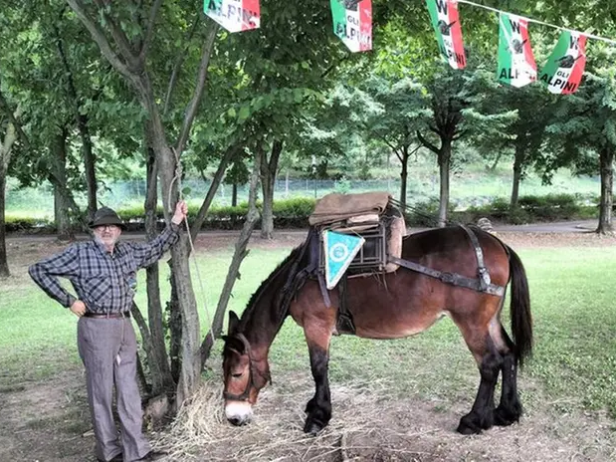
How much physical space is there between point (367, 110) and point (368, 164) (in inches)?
497

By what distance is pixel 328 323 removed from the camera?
4.20m

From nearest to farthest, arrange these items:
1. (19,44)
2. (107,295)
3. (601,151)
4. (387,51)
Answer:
(107,295) → (19,44) → (387,51) → (601,151)

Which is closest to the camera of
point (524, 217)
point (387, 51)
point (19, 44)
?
point (19, 44)

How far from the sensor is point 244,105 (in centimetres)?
371

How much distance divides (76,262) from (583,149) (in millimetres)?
18333

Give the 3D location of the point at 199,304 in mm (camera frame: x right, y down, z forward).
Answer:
(-1788, 1209, 9082)

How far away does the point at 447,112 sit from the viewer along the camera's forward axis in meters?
17.8

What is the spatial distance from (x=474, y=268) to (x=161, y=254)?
2295mm

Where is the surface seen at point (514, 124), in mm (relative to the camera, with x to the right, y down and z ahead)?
(7039, -3604, 18279)

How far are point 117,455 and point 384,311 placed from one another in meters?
2.14

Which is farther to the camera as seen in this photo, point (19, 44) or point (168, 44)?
point (19, 44)

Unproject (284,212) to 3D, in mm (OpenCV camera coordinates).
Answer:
(-989, -770, 22819)

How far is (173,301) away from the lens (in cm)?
474

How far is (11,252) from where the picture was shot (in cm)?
1704

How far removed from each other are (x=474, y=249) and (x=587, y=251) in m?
13.2

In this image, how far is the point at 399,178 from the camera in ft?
100

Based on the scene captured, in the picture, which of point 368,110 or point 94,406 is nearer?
point 94,406

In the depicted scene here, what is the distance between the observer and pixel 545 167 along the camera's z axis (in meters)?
20.4

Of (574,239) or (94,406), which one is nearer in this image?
(94,406)

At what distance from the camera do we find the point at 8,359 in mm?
6492

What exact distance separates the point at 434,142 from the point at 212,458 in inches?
843

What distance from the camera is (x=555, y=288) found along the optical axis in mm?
9720
